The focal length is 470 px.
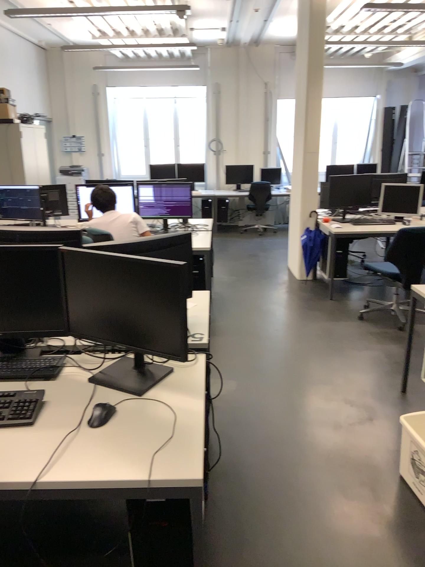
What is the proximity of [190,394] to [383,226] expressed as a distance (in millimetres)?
3780

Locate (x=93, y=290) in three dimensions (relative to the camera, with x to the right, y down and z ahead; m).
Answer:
(-0.45, 0.05, 1.79)

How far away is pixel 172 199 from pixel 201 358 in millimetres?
2947

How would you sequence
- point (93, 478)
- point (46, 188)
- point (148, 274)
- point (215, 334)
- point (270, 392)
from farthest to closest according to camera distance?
point (46, 188)
point (215, 334)
point (270, 392)
point (148, 274)
point (93, 478)

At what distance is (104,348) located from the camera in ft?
6.57

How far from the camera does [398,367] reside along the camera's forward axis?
3.45m

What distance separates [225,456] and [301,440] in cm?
44

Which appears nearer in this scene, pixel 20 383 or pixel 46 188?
pixel 20 383

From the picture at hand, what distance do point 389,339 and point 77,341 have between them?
2.85 m

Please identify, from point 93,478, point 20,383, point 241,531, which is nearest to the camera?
point 93,478

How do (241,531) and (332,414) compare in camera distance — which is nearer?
(241,531)

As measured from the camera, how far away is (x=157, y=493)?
5.09ft

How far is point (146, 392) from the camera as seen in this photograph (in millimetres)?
1714

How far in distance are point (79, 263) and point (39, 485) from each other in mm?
804

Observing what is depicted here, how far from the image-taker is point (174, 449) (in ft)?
4.59

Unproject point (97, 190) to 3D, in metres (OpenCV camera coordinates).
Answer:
(-1.05, -0.80, 4.36)

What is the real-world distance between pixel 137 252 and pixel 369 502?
5.08ft

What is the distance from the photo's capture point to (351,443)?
8.44 feet

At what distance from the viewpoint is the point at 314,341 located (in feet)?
12.9

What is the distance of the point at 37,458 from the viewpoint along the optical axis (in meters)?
1.35

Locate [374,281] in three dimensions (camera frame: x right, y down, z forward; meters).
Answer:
(1.66, 0.04, 4.80)

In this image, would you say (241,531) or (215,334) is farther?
(215,334)

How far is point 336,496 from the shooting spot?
2.19 m
